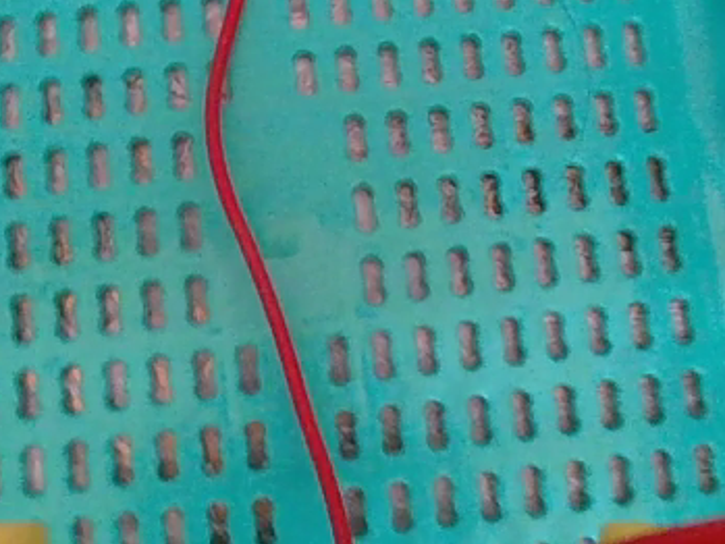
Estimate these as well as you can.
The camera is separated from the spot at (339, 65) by 7 inches.
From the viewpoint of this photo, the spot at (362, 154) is 7 inches away.
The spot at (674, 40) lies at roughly 7 inches from the camera.
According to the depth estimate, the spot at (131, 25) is 7 inches from the camera.
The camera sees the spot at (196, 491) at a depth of 6 inches.
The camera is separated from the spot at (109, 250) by 7 inches.
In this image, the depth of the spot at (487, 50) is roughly 7 inches.
